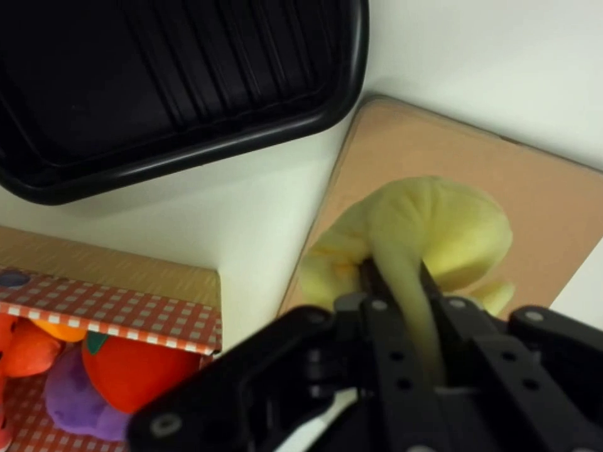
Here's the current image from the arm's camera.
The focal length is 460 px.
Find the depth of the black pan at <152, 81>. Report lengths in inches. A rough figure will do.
11
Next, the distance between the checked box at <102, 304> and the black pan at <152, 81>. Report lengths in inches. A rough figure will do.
5
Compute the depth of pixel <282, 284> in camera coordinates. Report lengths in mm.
347
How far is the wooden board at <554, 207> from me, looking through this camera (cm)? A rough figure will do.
28
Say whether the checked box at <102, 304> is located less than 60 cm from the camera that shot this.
Yes.
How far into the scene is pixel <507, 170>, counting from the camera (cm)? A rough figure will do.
28
